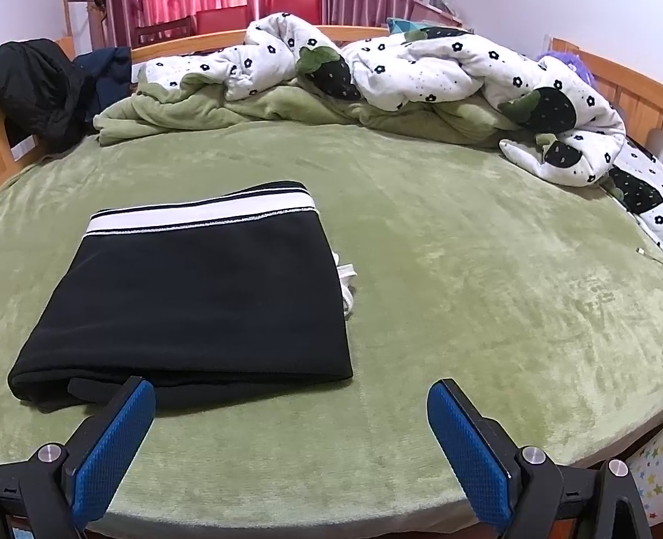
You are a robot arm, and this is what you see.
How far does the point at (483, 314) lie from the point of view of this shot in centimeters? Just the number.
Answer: 36.8
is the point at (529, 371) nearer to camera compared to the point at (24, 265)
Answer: Yes.
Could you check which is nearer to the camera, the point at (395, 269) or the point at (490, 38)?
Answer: point at (395, 269)
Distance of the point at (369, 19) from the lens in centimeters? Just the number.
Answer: 206.6
